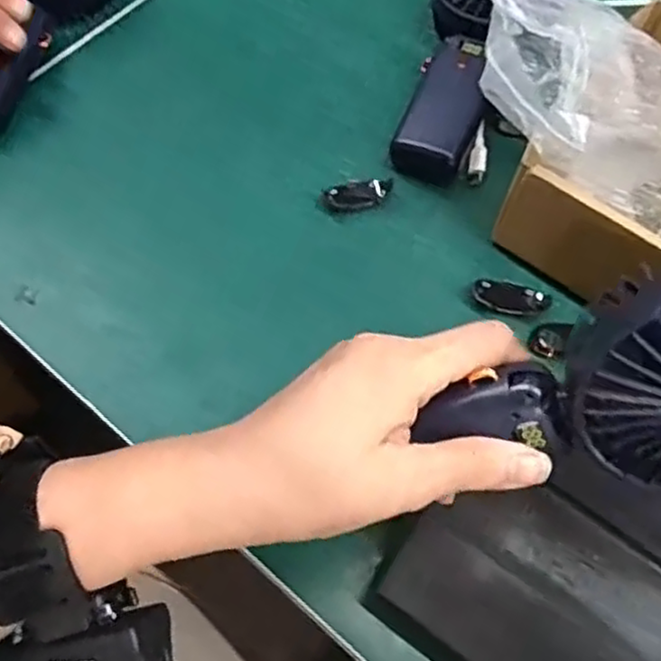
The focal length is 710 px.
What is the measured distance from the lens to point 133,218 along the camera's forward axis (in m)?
0.424

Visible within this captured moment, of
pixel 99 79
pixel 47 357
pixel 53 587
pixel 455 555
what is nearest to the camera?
pixel 53 587

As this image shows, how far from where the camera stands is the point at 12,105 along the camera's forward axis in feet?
1.473

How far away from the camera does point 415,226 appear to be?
1.393 feet

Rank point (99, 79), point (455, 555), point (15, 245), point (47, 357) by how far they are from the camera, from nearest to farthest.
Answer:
point (455, 555)
point (47, 357)
point (15, 245)
point (99, 79)

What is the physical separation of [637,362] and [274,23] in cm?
34.1

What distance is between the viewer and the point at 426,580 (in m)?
0.315

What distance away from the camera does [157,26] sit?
48.0 centimetres

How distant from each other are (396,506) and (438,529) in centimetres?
8.3

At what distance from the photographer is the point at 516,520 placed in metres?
0.337

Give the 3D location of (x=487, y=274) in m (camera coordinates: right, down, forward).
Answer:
(0.089, -0.033, 0.415)

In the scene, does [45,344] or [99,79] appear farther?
[99,79]

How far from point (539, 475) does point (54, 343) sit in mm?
258

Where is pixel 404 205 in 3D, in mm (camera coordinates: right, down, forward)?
(44, -75, 428)

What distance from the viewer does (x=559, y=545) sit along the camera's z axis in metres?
0.334

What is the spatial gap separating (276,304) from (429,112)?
153 mm

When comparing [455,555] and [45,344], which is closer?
[455,555]

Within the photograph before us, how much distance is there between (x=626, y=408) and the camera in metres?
0.252

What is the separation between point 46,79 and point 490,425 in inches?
15.06

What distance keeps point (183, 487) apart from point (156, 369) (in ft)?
0.483

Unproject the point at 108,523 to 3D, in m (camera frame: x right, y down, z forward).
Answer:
(-0.079, 0.068, 0.245)

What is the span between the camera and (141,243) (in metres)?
0.419

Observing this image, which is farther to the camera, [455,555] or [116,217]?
[116,217]
